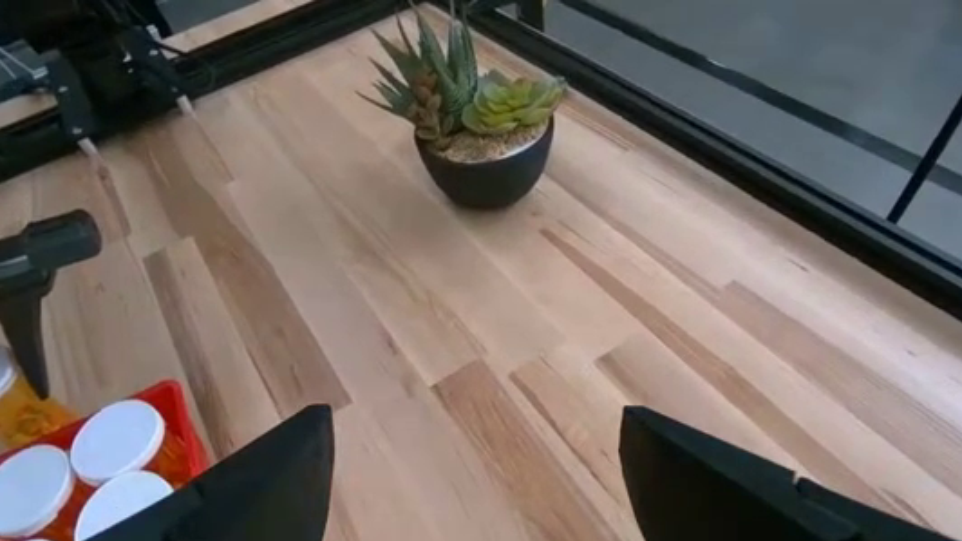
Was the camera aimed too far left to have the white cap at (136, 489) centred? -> no
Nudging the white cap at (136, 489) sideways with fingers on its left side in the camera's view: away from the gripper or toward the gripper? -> toward the gripper
